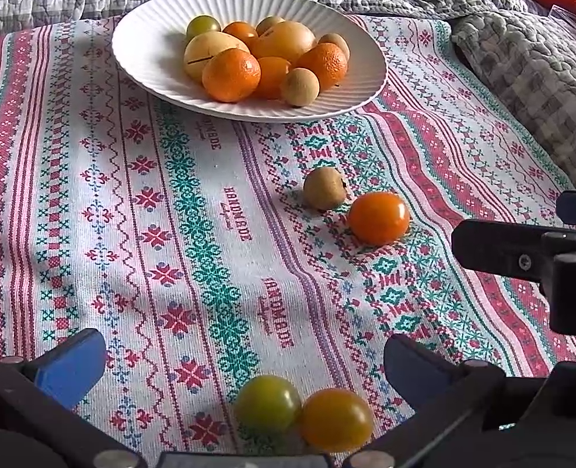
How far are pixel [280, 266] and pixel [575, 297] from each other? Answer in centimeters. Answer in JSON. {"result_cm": 16.4}
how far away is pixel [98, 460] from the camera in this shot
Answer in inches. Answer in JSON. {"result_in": 2.3}
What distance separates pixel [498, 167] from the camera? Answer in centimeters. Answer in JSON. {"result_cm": 32.7}
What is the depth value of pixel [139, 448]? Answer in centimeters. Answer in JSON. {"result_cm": 15.7}
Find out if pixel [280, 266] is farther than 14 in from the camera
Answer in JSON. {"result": false}
